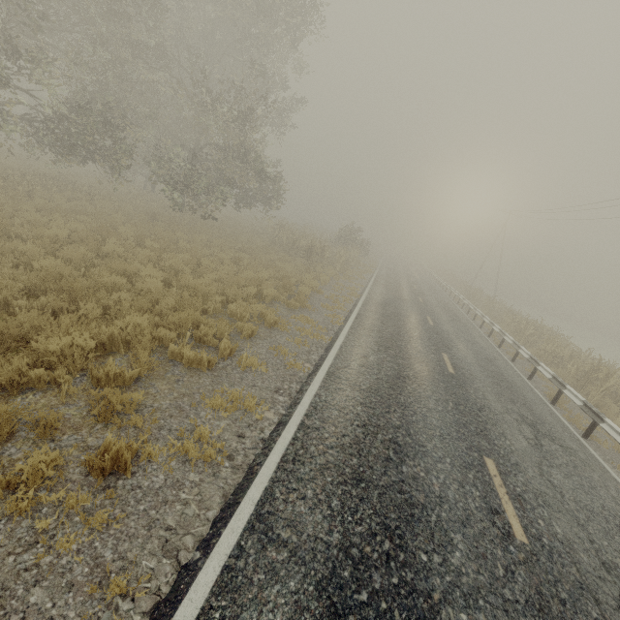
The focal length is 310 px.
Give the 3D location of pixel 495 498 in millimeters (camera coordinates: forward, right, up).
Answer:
(5012, 2999, -3046)

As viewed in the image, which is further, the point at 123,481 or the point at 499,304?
the point at 499,304

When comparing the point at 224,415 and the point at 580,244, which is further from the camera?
the point at 580,244

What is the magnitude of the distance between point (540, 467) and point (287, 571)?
5.97 meters

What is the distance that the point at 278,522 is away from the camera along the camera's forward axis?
356 cm

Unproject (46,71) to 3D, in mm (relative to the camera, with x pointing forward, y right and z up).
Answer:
(11969, -10155, 9220)

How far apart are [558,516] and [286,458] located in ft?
15.3

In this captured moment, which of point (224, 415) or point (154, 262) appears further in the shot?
point (154, 262)

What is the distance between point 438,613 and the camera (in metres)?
3.14

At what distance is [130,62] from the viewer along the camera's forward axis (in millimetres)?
15492

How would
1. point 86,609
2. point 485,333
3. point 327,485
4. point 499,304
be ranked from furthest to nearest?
point 499,304 → point 485,333 → point 327,485 → point 86,609

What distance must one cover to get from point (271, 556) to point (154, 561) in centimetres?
113

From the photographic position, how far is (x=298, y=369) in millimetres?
7367

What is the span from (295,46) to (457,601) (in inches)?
939

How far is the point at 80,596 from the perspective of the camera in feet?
8.54

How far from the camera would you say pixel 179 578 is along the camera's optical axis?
9.45 feet

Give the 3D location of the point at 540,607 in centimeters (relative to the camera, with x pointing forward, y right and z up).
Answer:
(353, 262, -340)

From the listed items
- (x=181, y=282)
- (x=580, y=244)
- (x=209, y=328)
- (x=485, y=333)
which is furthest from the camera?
(x=580, y=244)

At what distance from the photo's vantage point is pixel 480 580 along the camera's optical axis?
3.61 meters

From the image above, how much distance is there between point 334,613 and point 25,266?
970 centimetres

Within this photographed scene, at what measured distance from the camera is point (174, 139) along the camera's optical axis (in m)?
22.1
